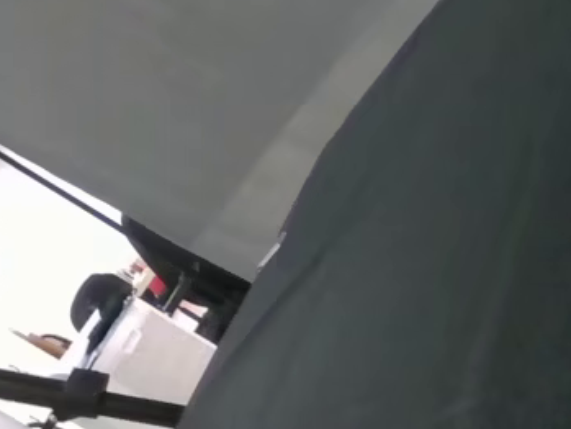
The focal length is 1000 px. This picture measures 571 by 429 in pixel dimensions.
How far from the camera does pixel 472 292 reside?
1.022 feet

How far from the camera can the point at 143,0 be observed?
1453 millimetres

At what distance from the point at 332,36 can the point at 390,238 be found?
97.8 centimetres

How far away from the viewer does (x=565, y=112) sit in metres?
0.33

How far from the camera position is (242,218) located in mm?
1746

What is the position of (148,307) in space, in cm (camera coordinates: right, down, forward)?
(-37.9, 25.6, 279.6)

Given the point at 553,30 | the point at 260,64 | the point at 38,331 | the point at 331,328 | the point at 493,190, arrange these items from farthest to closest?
the point at 38,331 → the point at 260,64 → the point at 331,328 → the point at 553,30 → the point at 493,190

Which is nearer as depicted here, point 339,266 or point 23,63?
point 339,266

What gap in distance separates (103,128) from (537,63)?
1371 millimetres

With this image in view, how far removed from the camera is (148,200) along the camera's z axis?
5.961ft

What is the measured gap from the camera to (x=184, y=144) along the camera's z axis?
1660 millimetres

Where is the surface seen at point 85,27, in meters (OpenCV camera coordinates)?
(-0.304, -0.287, 1.537)

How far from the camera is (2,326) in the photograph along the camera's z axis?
258.54 inches

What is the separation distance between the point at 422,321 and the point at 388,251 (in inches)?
4.57

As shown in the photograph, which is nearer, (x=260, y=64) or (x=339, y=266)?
(x=339, y=266)

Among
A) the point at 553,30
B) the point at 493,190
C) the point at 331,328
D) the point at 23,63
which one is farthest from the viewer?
the point at 23,63

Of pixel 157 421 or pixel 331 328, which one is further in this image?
pixel 157 421

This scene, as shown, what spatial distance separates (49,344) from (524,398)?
659.2 centimetres

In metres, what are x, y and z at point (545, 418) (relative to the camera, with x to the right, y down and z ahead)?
(0.057, 0.044, 0.217)

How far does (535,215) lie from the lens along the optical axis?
0.30 m

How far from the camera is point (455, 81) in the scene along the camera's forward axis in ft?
1.83

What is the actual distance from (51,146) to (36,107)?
0.10 m

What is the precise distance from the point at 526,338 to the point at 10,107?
1635 millimetres
